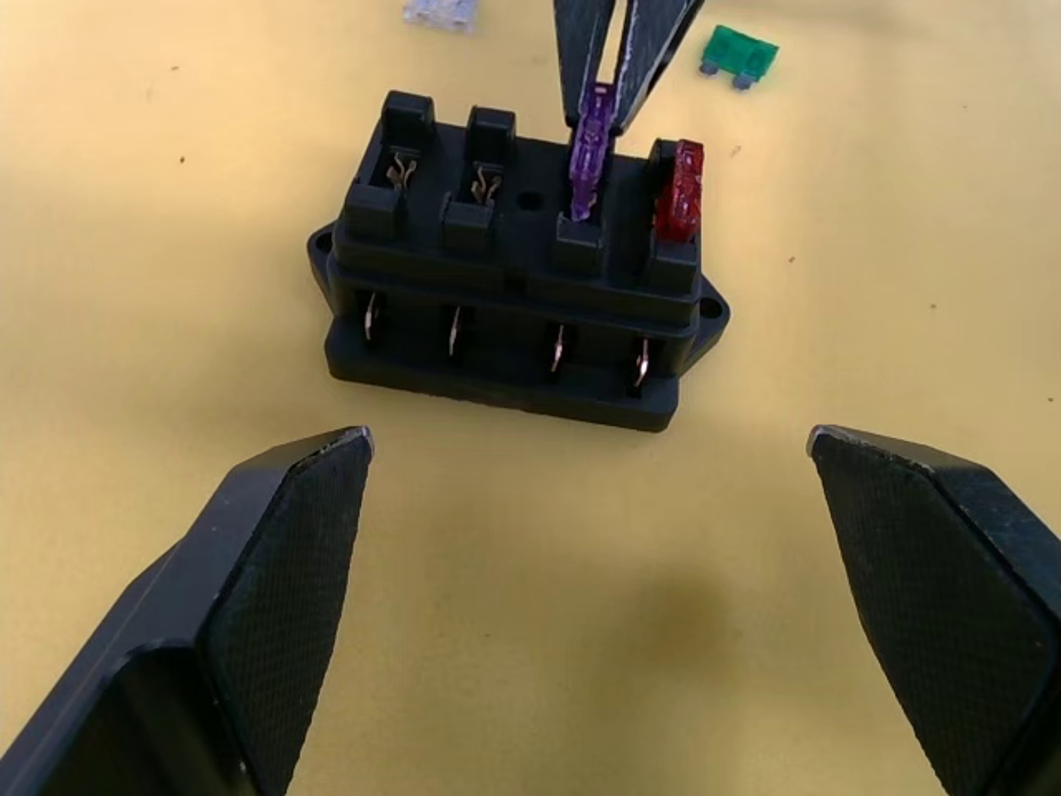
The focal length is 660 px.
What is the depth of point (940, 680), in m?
0.070
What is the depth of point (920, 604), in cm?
7.4
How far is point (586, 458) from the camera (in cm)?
12.5
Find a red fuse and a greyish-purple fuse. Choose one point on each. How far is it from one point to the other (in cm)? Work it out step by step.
Red fuse: at (680, 191), depth ≈ 11.1 cm
Greyish-purple fuse: at (591, 153), depth ≈ 11.0 cm
Offset across the image ≈ 1.6 cm
Depth offset = 11.1 - 11.0 = 0.1 cm
Straight-line distance = √(offset across the image² + depth offset²) = √(1.6² + 0.1²) = 1.6 cm
